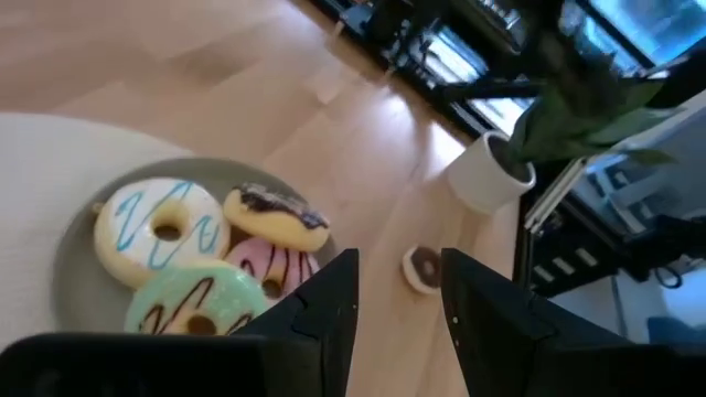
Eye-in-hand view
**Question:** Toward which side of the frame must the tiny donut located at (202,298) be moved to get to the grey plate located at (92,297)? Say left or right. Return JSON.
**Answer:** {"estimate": "left"}

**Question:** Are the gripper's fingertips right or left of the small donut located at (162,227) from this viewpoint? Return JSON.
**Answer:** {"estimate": "right"}

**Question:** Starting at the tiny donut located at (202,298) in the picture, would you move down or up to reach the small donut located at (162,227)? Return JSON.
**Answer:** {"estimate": "up"}

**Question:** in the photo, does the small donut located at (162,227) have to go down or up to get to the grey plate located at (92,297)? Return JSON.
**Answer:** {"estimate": "down"}

